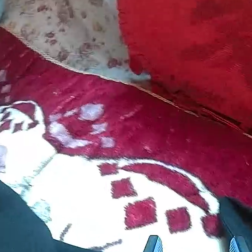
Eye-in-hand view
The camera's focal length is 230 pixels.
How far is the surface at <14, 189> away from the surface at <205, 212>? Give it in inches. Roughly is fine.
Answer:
8 inches.
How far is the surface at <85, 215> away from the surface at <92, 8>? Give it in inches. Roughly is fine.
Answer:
15 inches.
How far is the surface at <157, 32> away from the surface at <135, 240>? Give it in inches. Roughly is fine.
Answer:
9 inches.
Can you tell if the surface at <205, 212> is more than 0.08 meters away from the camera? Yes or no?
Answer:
Yes.
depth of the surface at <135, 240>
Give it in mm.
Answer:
170 millimeters.
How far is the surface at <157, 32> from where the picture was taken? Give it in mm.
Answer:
255 millimeters.
